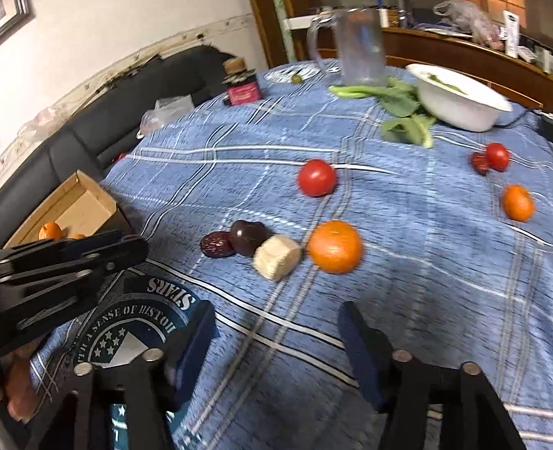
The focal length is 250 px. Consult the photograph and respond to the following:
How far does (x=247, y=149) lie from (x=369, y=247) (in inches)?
6.78

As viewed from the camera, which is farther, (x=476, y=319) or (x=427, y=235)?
(x=427, y=235)

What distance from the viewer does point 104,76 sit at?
0.89 meters

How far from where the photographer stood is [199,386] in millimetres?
121

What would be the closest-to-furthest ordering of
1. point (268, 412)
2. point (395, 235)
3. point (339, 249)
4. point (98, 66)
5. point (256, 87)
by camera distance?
point (268, 412), point (339, 249), point (395, 235), point (256, 87), point (98, 66)

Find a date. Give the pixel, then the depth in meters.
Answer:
[217,244], 0.176 meters

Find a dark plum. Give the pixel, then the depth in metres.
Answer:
[250,235], 0.168 metres

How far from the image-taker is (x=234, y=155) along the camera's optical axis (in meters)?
0.27

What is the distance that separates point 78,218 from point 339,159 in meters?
0.34

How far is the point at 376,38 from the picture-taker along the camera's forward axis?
277 millimetres

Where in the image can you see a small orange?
[517,202]

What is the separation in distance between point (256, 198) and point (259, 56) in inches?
62.80

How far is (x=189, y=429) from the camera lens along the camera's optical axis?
0.10m

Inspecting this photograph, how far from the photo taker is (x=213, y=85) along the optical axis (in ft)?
3.61

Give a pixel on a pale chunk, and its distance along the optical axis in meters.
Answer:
(277,256), 0.145 meters

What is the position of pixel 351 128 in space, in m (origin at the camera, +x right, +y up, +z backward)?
(0.088, 0.115, -0.275)

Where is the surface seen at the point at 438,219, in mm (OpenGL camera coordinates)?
(114, 5, -151)

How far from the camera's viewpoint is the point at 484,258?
126 mm

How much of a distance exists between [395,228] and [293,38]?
126.1cm

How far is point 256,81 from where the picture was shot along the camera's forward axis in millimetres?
384

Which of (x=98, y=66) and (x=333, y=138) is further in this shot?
(x=98, y=66)
